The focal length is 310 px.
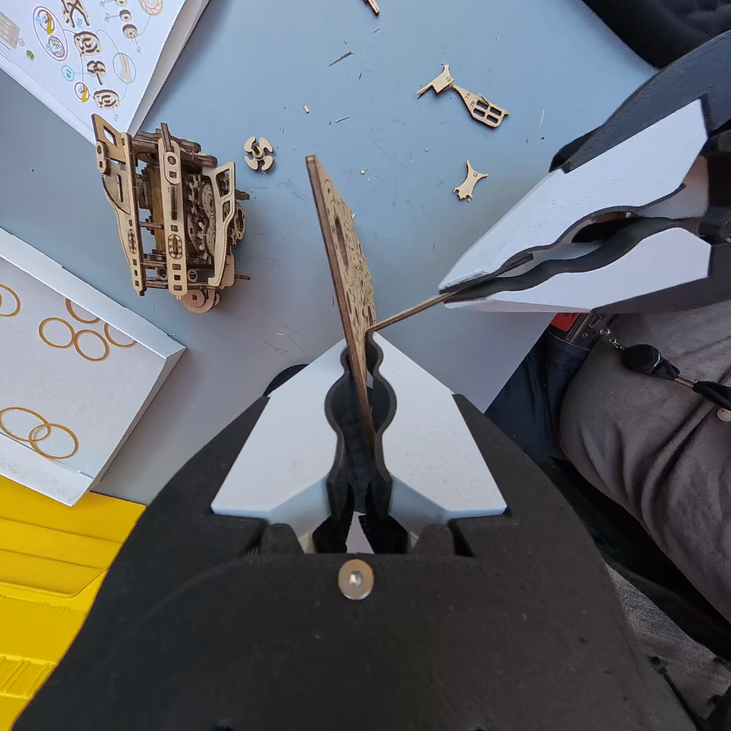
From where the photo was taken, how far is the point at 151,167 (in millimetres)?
181

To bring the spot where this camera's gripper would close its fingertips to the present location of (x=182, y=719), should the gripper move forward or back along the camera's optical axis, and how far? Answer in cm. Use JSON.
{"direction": "back", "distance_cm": 11.5}

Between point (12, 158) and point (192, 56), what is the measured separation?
15.2 cm

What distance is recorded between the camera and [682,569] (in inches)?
12.74

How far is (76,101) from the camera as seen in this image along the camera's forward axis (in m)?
0.212

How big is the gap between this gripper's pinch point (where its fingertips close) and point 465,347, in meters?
0.167

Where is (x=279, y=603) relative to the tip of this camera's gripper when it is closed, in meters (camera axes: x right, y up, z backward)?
(-0.013, -0.051, 0.105)

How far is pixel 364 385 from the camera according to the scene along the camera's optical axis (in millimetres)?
108

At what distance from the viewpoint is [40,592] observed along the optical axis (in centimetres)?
22.8

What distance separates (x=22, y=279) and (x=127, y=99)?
166 millimetres

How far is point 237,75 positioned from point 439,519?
29.9 centimetres

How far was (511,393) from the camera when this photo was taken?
1.500 ft

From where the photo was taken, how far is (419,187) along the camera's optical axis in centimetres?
24.4

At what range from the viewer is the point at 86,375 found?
0.279 meters

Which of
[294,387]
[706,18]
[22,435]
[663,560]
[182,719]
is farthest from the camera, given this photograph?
[663,560]

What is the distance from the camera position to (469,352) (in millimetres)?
292

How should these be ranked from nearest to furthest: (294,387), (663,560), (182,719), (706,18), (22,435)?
(182,719) → (294,387) → (706,18) → (22,435) → (663,560)

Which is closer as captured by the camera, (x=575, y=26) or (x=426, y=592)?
(x=426, y=592)

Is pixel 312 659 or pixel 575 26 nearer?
pixel 312 659

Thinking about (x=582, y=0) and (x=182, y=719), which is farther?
(x=582, y=0)

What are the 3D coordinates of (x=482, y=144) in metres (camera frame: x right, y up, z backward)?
(0.090, 0.170, -0.236)

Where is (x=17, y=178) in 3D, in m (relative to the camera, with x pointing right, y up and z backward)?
(-0.259, 0.139, -0.228)

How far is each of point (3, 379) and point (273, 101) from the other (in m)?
0.334

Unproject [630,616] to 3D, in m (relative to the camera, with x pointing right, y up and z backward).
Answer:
(1.207, -1.142, -1.398)

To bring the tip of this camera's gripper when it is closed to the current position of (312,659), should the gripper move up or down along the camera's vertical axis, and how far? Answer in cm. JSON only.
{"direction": "down", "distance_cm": 5.5}

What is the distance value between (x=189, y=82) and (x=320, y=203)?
228 millimetres

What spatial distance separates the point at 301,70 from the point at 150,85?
0.342ft
